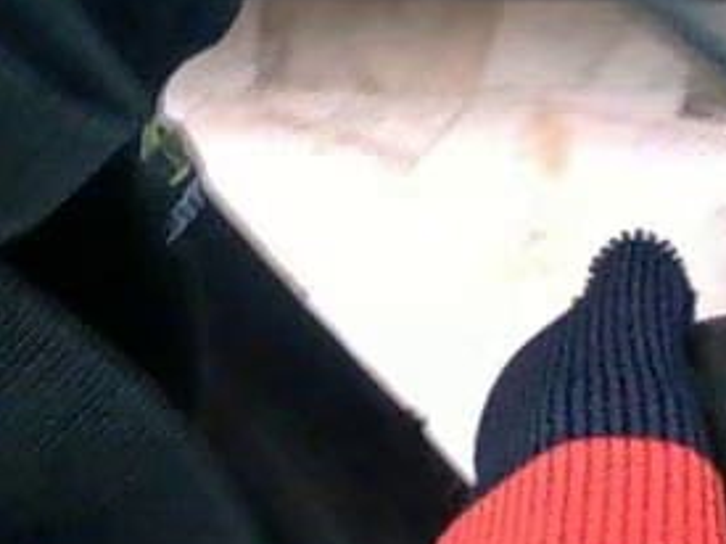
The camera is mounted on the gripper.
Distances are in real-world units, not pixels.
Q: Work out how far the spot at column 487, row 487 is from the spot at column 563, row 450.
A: 0.6 centimeters
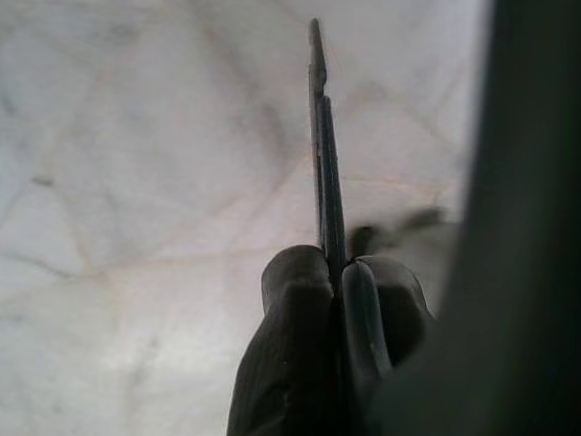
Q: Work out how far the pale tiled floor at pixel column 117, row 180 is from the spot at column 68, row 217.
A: 9.9 centimeters
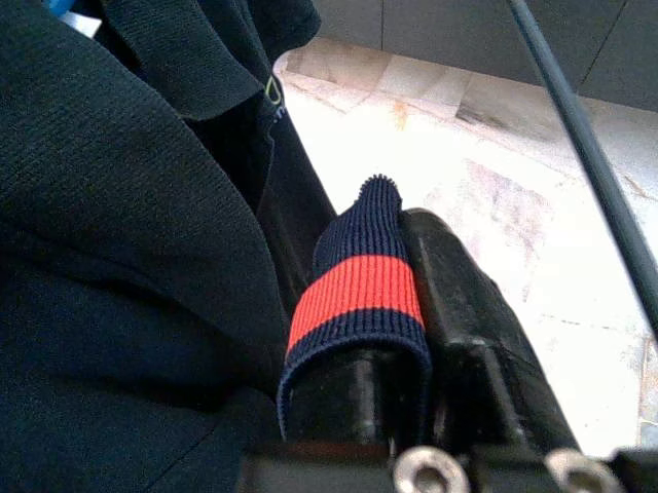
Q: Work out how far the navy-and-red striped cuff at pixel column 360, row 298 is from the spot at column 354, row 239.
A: 1.3 centimeters
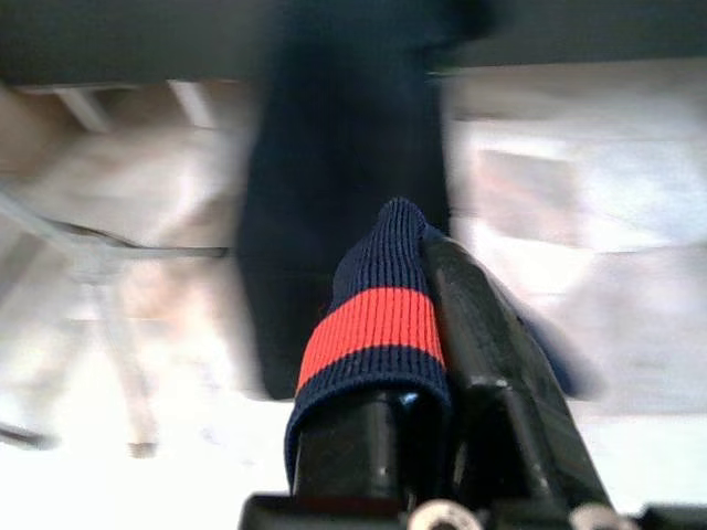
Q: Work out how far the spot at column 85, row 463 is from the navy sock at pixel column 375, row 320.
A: 108.8 centimeters
